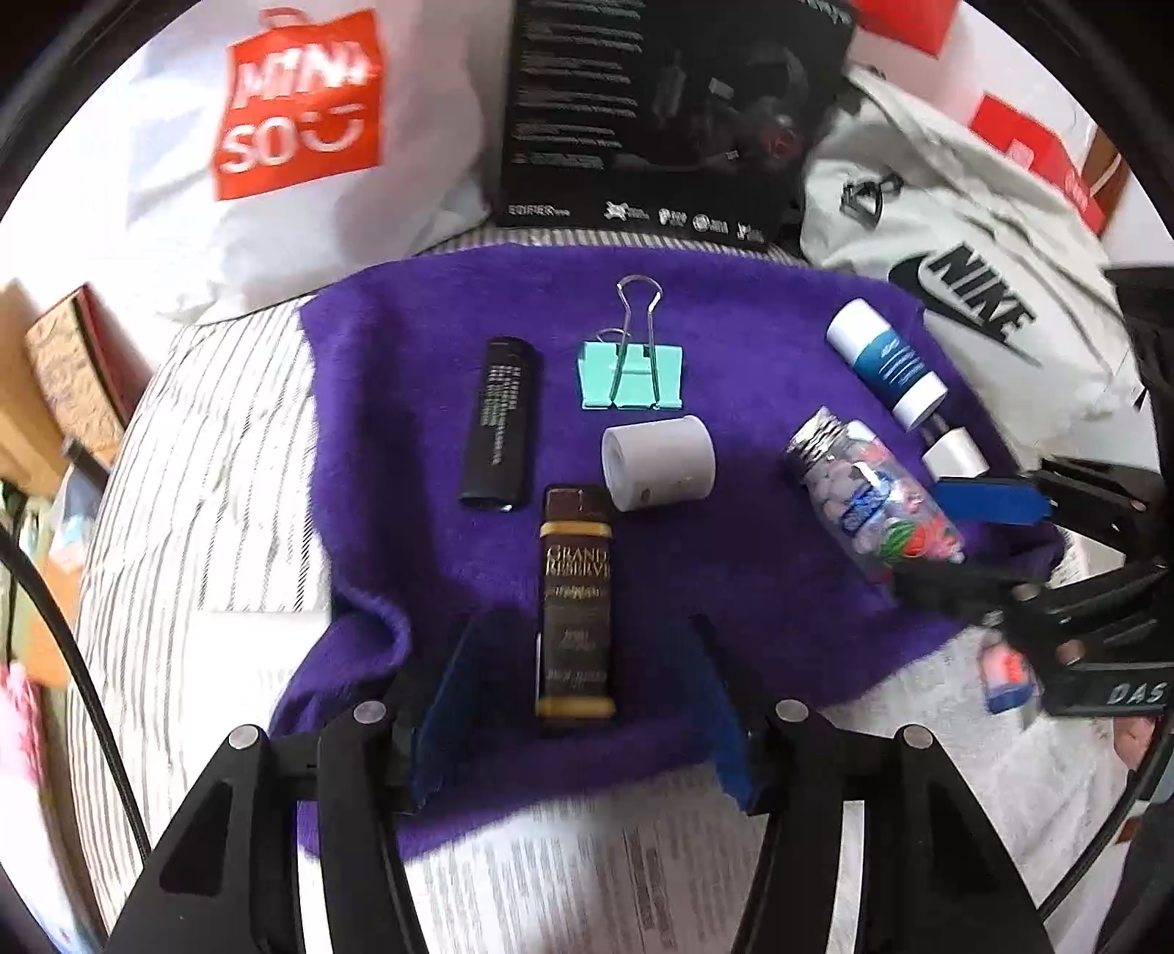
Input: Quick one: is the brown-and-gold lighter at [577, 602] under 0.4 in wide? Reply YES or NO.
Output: NO
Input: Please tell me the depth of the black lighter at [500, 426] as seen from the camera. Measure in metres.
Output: 0.158 m
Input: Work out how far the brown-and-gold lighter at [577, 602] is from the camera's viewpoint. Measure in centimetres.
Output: 13.0 cm
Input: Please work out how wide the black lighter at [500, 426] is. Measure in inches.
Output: 0.8 in
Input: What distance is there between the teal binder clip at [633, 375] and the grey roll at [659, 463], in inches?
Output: 2.1 in
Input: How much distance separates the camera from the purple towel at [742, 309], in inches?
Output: 8.6 in
